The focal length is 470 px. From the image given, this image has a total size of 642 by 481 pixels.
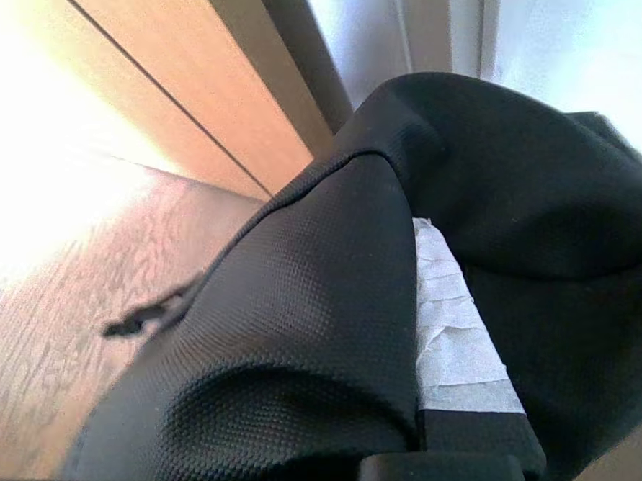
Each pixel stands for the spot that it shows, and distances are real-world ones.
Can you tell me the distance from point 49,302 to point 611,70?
1.06 m

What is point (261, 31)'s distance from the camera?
363 mm

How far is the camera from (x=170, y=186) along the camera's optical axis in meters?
0.93

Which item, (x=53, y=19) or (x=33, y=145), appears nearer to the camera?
(x=53, y=19)

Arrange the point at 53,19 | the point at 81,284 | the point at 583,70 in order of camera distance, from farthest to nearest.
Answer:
the point at 81,284, the point at 583,70, the point at 53,19

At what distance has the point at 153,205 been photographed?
93.2cm

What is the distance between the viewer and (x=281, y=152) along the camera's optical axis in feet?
1.76

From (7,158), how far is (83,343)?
1.631 feet

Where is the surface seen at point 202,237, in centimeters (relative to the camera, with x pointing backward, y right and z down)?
(-87.5, -21.4, -0.4)

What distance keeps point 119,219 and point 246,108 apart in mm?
595

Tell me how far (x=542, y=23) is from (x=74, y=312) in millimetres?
965

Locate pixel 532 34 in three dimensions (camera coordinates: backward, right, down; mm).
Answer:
(-721, 331, -322)

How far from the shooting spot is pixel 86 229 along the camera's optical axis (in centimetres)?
96.1

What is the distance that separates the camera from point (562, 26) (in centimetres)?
71.2

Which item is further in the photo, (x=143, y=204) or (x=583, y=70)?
(x=143, y=204)

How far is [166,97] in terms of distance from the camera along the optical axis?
51.7cm

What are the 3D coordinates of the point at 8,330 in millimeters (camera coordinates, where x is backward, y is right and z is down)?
(-947, -616, 178)

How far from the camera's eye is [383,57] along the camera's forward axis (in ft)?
1.55

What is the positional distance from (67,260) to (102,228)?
3.78 inches

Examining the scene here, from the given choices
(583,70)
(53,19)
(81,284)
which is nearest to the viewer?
(53,19)

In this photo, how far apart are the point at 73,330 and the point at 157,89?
1.950 ft

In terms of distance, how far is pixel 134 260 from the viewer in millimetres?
908

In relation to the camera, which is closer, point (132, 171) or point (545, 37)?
point (545, 37)
